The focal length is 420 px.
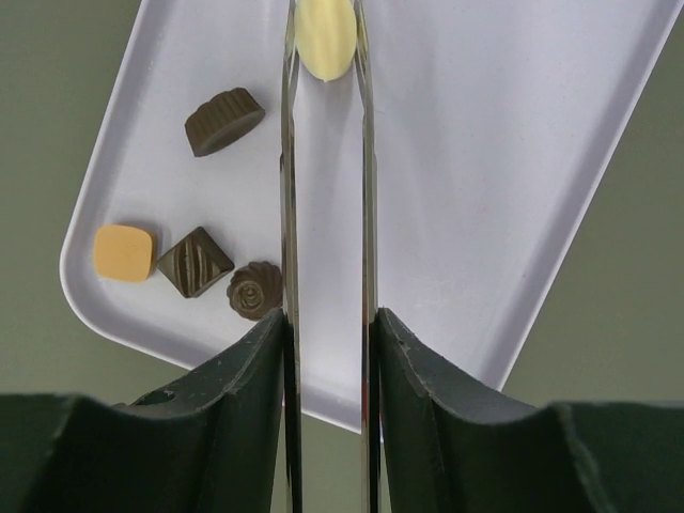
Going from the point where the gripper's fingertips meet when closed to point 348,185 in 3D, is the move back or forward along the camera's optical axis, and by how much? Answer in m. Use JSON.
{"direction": "forward", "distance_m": 0.055}

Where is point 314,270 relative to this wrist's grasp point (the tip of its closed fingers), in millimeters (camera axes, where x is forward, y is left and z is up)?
(60, 10, 15)

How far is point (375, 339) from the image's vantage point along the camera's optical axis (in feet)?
0.449

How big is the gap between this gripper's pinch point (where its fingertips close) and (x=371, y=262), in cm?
6.5

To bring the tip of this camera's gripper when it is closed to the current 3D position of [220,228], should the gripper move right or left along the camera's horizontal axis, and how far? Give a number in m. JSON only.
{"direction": "left", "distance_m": 0.056}

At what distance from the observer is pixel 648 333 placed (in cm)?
21.8

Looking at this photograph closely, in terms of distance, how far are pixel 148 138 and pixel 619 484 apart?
0.711 feet

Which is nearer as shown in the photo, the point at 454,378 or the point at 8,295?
the point at 454,378

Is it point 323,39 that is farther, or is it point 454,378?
point 323,39

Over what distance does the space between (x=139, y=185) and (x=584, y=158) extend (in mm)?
217

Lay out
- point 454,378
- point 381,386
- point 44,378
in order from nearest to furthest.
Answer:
point 454,378, point 381,386, point 44,378

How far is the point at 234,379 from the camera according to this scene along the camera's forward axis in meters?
0.083

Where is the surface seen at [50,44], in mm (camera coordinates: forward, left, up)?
(196, 138, 102)

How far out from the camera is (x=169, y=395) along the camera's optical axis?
0.074 metres

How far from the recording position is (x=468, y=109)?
0.656ft

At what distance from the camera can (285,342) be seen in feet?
0.435

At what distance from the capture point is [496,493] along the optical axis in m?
0.048

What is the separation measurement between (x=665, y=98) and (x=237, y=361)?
23.4cm

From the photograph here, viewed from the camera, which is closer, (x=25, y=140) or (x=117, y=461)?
(x=117, y=461)

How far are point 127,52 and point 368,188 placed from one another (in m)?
0.125

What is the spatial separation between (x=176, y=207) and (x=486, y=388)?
171 mm

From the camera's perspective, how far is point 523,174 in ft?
0.670

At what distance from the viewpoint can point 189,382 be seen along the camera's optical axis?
0.083m

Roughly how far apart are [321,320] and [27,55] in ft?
0.621

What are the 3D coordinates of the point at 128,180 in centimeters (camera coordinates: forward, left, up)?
(20.1, 10.3, 3.9)

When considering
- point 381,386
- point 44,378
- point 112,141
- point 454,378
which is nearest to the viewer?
point 454,378

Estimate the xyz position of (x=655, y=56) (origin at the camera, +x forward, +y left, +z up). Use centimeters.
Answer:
(19.0, -14.4, 9.4)
